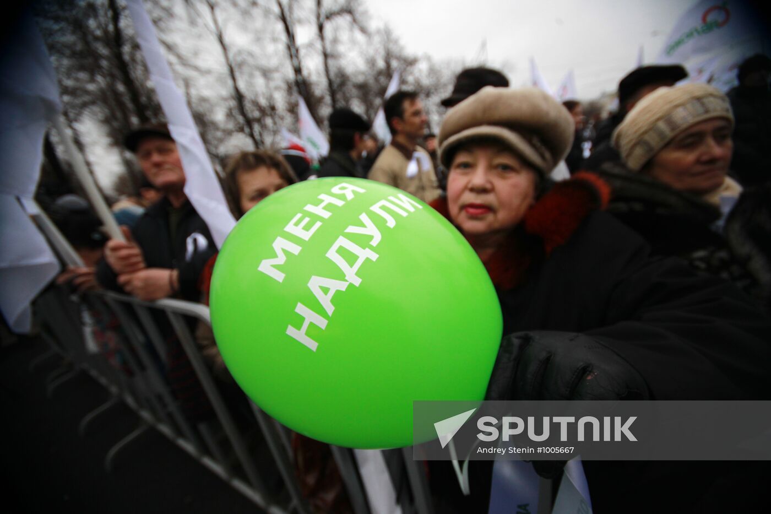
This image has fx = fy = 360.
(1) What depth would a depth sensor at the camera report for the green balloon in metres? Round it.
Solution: Roughly 0.33 meters.
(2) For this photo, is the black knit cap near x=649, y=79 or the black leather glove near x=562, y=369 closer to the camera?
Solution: The black leather glove.
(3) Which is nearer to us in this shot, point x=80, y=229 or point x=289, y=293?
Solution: Point x=289, y=293.
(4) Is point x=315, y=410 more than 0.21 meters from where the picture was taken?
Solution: Yep.
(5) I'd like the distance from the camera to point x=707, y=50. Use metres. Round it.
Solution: Roughly 1.19 meters.
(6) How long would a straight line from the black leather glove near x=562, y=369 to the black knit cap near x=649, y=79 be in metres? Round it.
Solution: Roughly 1.32 meters.
